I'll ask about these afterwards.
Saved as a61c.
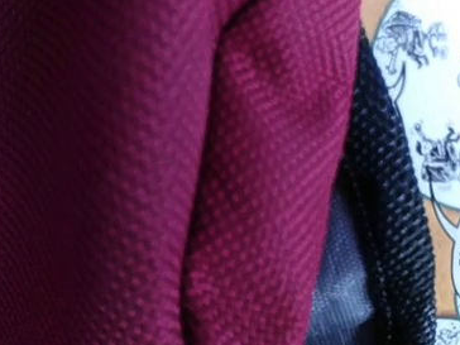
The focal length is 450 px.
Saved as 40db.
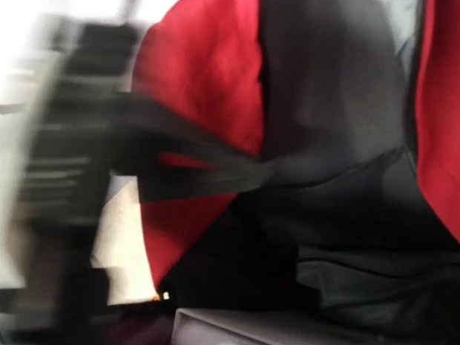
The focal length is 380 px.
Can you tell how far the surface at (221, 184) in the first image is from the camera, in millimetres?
~64 mm
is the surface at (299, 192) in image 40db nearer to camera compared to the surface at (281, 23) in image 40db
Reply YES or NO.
NO
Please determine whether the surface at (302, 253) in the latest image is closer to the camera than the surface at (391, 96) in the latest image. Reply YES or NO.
NO
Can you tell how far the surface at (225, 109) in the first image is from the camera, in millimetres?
~63 mm
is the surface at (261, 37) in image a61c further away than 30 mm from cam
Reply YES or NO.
YES
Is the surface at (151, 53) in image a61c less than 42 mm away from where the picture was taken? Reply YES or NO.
NO
